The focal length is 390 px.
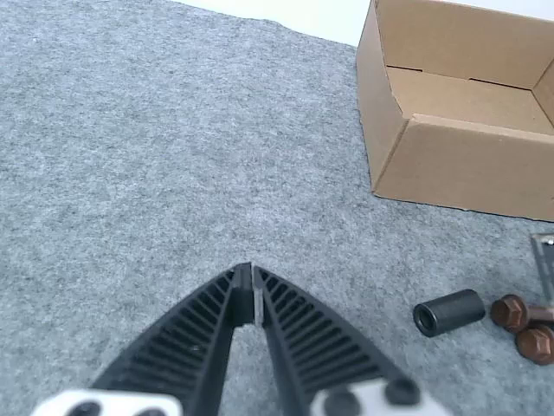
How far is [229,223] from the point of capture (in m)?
0.240

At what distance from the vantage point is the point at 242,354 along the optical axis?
7.52 inches

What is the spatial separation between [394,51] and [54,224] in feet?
1.069

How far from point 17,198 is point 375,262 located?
0.215m

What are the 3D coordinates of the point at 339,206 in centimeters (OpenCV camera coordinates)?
(4.3, -0.1, 26.2)

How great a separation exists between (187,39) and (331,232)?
24.4cm

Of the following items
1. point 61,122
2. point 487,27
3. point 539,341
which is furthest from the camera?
point 487,27

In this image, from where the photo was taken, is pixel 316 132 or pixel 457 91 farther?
pixel 457 91

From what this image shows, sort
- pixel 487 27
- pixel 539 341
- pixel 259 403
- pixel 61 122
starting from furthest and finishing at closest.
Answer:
1. pixel 487 27
2. pixel 61 122
3. pixel 539 341
4. pixel 259 403

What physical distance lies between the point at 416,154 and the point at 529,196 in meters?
0.088

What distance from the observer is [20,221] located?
0.219m

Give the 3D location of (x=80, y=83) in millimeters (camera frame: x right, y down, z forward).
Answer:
(-151, -97, 305)

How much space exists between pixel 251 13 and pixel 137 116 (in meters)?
0.202

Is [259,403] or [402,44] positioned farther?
[402,44]

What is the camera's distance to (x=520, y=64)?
0.379 metres

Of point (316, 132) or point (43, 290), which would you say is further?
point (316, 132)

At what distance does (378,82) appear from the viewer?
0.907 ft

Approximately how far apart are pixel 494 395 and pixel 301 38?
350 mm

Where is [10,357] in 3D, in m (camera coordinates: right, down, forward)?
(-0.119, 0.067, 0.175)

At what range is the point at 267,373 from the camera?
187 millimetres

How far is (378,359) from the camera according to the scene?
85 mm

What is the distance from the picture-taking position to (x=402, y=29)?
0.359 m

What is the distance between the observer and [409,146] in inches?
9.28
